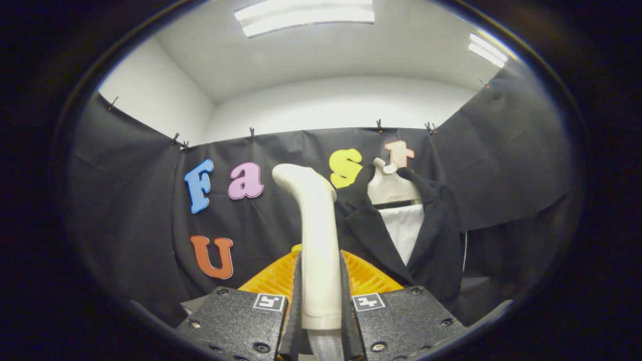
How long would a straight line from the cream garment steamer located at (315, 238) to the black jacket located at (433, 238) be in centimeters? Leave out the unit. Answer: 31.0
How long would a straight line from the white shirt located at (403, 230) to the spot at (358, 65) be in centimeters? Leave out the unit. Answer: 170.9
How long would a straight line from the spot at (202, 204) to the spot at (451, 229) be in centimeters? Leave out the unit. Answer: 112.1
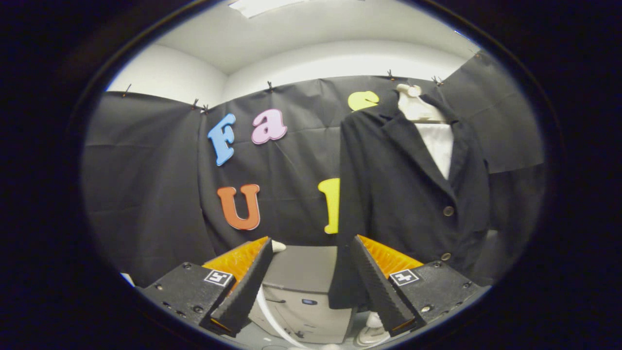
How long would a straight line from the dark buttoned jacket located at (403, 195) to the spot at (188, 158) be in centimeters? Leave out the unit. Answer: 113.9
How long would a straight line from the spot at (440, 199) to the spot at (363, 113) be in centimeters? Leave out the unit. Answer: 27.5
How long would a straight line from the spot at (304, 68) to the spot at (298, 179) be in centimeters? Leave out the unit. Answer: 94.1
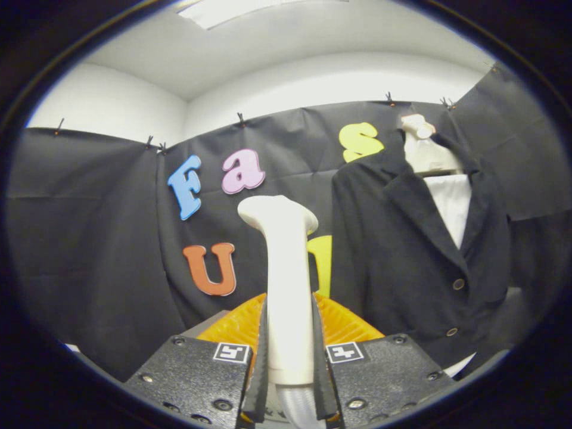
How long would a straight line from the white plastic steamer wand located at (287, 286) to the black buttoned jacket located at (406, 256) be in centimeters? Leave out the unit. Answer: 21.7
How long would a straight line from the spot at (369, 182) to the spot at (295, 311) be in centimeters? Leave out the unit. Answer: 27.1
How long would a straight line from the spot at (317, 198) to the spot at (338, 84) be in centimeters? Leave out the unit. Answer: 81.8
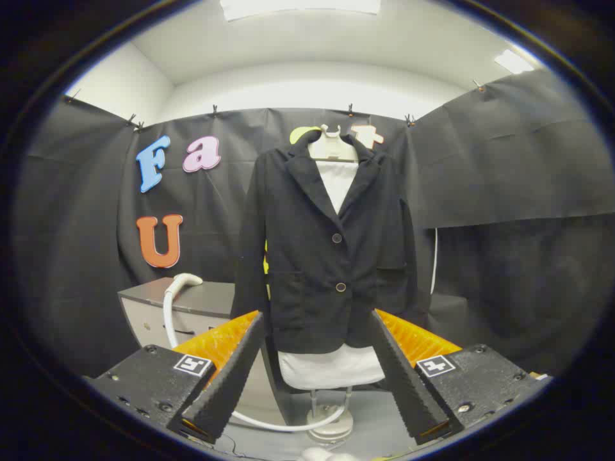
How long would a straight line from the black buttoned fabric blazer located at (328, 250) to the white padded stand located at (328, 368) be in centimeters? Leave out the unit. Answer: 36.7
How long would a straight line from the white curved steamer hose located at (168, 312) to the grey tabletop located at (206, 298) be in centimeters? Leave out the unit. Answer: 16.1
How long would a straight line from the spot at (365, 116) to the spot at (336, 89) be in centimeters? Leave out the unit. Answer: 33.1
